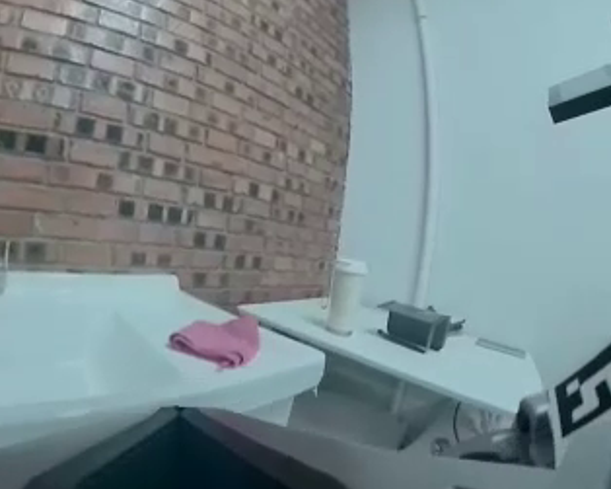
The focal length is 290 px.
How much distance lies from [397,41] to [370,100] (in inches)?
12.44

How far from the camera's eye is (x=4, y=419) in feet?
0.37

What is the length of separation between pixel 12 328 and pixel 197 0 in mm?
1025

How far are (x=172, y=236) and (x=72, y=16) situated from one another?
634mm

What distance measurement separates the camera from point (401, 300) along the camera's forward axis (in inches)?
50.56

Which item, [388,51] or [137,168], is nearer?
[137,168]

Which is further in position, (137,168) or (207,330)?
(137,168)

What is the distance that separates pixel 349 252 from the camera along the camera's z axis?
1447 millimetres

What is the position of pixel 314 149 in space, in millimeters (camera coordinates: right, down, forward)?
(48, -393, 1253)

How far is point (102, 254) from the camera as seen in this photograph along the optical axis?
58.5 cm

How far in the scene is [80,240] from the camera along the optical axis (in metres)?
0.54

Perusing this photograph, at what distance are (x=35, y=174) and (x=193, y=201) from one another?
0.43 metres

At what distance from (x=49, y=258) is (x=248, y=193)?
0.65m

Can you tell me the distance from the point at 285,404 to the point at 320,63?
4.357ft

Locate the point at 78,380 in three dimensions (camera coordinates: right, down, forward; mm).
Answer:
(-385, 251, 380)

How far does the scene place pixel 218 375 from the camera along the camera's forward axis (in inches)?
12.02

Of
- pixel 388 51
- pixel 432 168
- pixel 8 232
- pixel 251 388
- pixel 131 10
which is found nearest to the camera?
pixel 251 388

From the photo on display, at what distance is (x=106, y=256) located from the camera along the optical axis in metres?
0.59

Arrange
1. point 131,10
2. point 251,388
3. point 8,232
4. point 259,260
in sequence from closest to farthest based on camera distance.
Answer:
point 251,388
point 8,232
point 131,10
point 259,260

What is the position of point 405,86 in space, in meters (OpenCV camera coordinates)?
(0.484, -0.690, 1.330)

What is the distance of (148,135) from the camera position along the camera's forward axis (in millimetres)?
660

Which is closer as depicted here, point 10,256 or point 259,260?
point 10,256

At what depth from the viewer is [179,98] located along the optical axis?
0.72 m
